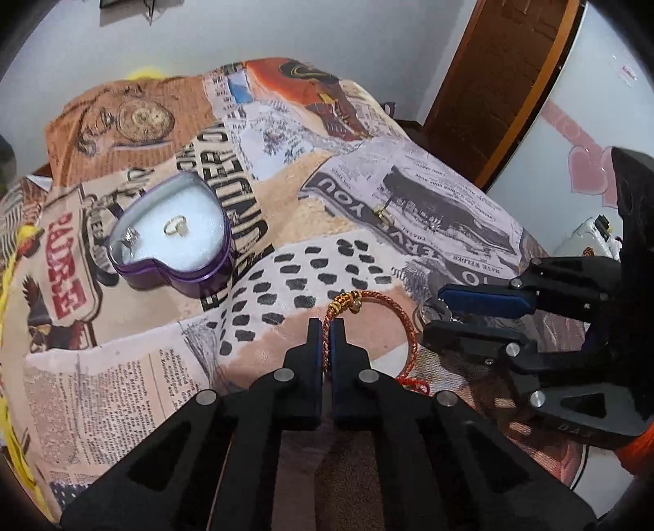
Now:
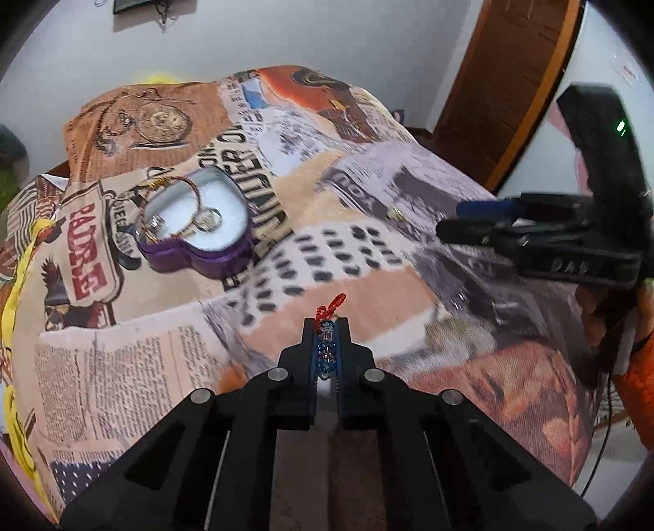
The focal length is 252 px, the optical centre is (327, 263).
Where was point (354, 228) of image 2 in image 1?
[340, 242]
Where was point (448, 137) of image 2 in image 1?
[439, 130]
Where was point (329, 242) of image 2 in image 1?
[312, 260]
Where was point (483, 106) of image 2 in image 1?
[475, 100]
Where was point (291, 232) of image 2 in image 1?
[272, 248]
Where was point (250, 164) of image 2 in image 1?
[231, 167]
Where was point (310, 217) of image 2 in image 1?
[293, 230]
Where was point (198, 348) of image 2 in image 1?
[179, 372]
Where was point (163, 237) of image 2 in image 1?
[138, 252]
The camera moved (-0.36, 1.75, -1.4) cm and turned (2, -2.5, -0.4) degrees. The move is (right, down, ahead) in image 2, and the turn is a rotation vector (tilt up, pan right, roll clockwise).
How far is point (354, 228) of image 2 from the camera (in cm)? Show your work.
Match in image 1: (340, 242)
Lens distortion: small
Corrected for the turn = (340, 242) rotated by (-2, 2.5, 0.4) degrees = (351, 251)
Shift in y = 251 − 228 = 23 px
Pixels from centre = 251 − 263 = -12 px
Depth = (focal length × move down − pixels from centre × move ahead) / shift = (252 × 1.75 − (-12) × (-1.4)) / 23 = (441 − 16.8) / 23 = 424.2 / 23 = 18.4 cm
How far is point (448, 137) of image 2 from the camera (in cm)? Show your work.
Match in image 1: (439, 130)
Lens distortion: too large to triangulate
Depth ≈ 171.8 cm
